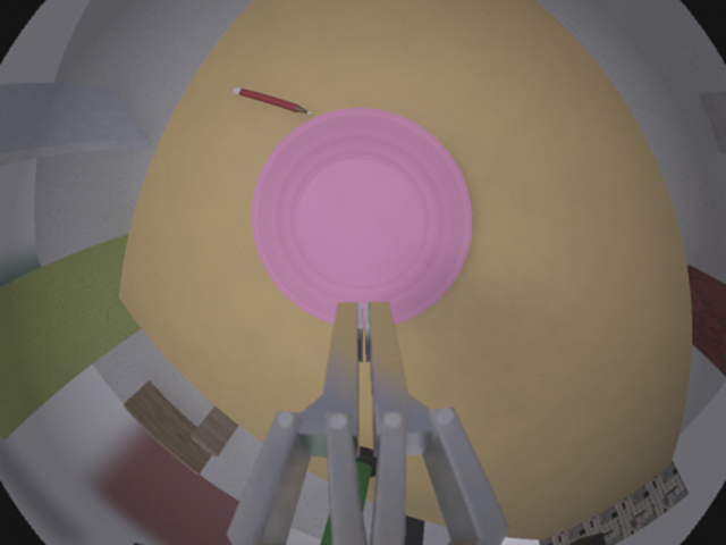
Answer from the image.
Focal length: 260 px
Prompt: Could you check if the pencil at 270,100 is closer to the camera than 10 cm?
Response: no

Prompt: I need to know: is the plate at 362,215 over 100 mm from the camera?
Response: yes

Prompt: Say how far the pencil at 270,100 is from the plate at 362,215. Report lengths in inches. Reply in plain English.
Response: Straight-line distance, the pencil at 270,100 to the plate at 362,215: 5.8 in.

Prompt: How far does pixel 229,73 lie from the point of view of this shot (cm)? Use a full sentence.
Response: From where the picture was taken, pixel 229,73 is about 20.3 cm away.

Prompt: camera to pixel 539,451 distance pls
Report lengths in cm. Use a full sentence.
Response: From where the picture was taken, pixel 539,451 is about 31.0 cm away.

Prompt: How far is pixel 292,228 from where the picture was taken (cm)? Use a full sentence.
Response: Measured from the camera, pixel 292,228 is 24.5 cm away.

